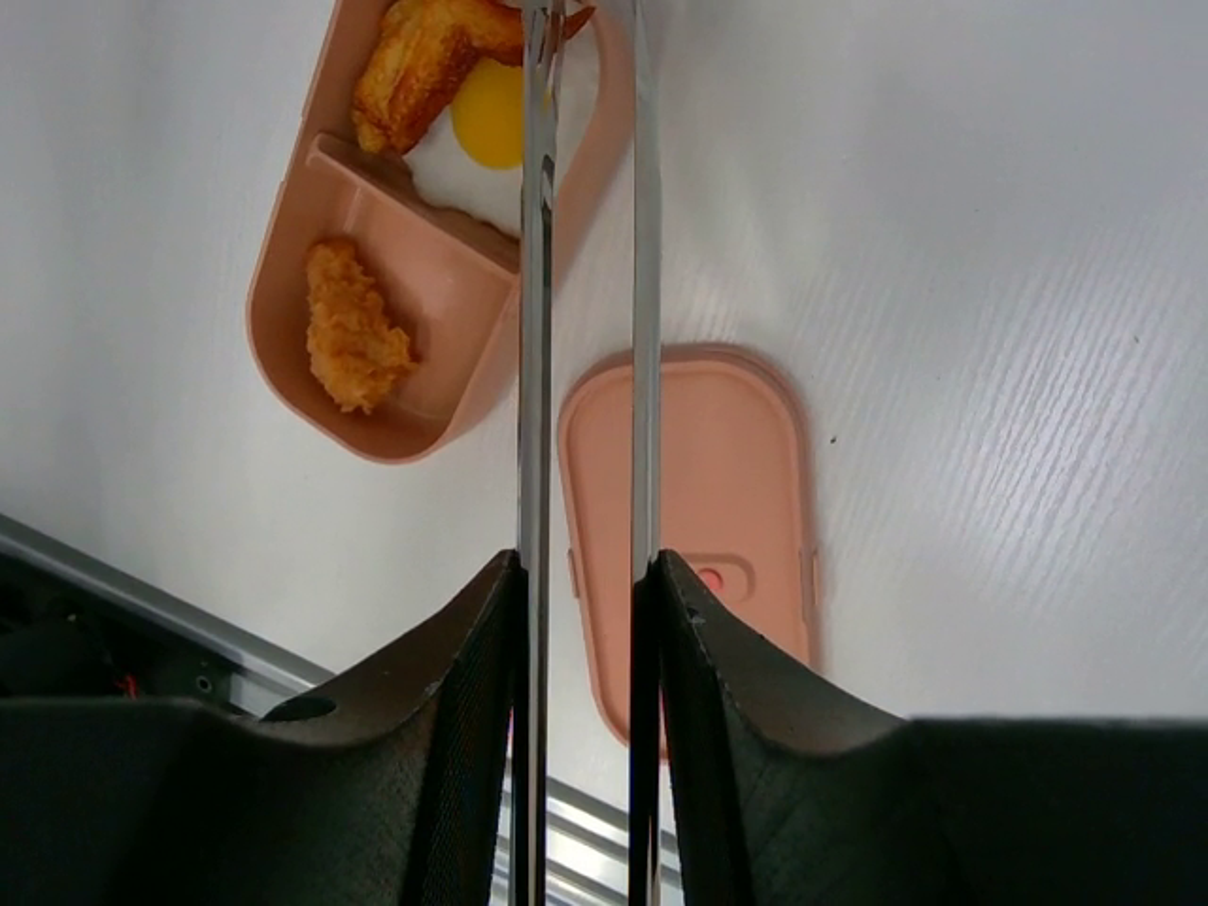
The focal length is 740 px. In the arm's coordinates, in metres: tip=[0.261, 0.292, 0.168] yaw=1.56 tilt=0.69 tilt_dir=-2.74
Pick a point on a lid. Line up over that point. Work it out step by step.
Lid: pixel (737, 482)
Where the gripper would land: (710, 424)
Error right in the picture ≈ 0.011 m
Error up in the picture ≈ -0.022 m
Picture right, in the arm's axes = (cos(yaw), sin(yaw)) = (cos(1.56), sin(1.56)) = (0.011, 1.000)
Picture up, in the arm's axes = (-sin(yaw), cos(yaw)) = (-1.000, 0.011)
Move = error right × picture right + error up × picture up = 0.011 × (0.011, 1.000) + (-0.022) × (-1.000, 0.011) = (0.022, 0.011) m
New position = tip + move = (0.261, 0.292) + (0.022, 0.011) = (0.283, 0.303) m
Distance to move = √(0.022² + 0.011²) = 0.025 m
Lined up before moving (within 0.02 m)? 0.025 ≥ 0.02, so no
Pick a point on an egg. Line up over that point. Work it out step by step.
Egg: pixel (467, 159)
Where the gripper would land: (710, 424)
Error right in the picture ≈ -0.096 m
Error up in the picture ≈ 0.097 m
Picture right, in the arm's axes = (cos(yaw), sin(yaw)) = (cos(1.56), sin(1.56)) = (0.011, 1.000)
Picture up, in the arm's axes = (-sin(yaw), cos(yaw)) = (-1.000, 0.011)
Move = error right × picture right + error up × picture up = -0.096 × (0.011, 1.000) + 0.097 × (-1.000, 0.011) = (-0.098, -0.095) m
New position = tip + move = (0.261, 0.292) + (-0.098, -0.095) = (0.163, 0.197) m
Distance to move = √((-0.098)² + (-0.095)²) = 0.136 m
Lined up before moving (within 0.02 m)? 0.136 ≥ 0.02, so no
